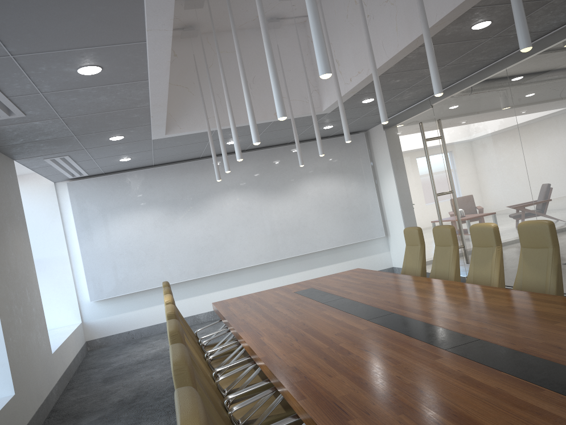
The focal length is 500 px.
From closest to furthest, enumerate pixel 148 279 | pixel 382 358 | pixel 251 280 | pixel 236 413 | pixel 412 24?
pixel 382 358 < pixel 236 413 < pixel 412 24 < pixel 148 279 < pixel 251 280

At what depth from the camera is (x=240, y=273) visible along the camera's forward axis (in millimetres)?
11145

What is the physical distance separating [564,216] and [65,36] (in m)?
6.26

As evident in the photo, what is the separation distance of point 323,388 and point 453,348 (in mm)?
881

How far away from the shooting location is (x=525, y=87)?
691cm

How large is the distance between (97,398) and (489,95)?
23.3 feet

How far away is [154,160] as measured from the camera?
395 inches

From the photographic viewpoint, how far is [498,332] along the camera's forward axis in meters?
3.31

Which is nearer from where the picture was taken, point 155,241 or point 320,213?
point 155,241

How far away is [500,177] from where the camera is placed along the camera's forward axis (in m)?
7.76

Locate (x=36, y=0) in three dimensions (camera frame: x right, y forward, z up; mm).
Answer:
(-1495, 3068, 1288)

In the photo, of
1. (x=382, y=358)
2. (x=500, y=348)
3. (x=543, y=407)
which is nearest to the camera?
(x=543, y=407)

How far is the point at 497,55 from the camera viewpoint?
696 centimetres

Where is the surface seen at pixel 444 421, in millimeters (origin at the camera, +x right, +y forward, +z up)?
(714, 2223, -922)

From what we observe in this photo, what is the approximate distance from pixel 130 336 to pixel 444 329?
833 cm

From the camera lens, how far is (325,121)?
947cm

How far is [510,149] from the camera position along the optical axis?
24.4ft

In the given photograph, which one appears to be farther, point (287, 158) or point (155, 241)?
point (287, 158)

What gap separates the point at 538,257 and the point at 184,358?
12.5 ft

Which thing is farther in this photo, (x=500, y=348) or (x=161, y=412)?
(x=161, y=412)

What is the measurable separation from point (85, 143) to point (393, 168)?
6.46 meters

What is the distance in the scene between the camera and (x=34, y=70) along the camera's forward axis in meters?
4.18

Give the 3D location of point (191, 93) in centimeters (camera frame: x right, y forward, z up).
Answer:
(-143, 790, 186)
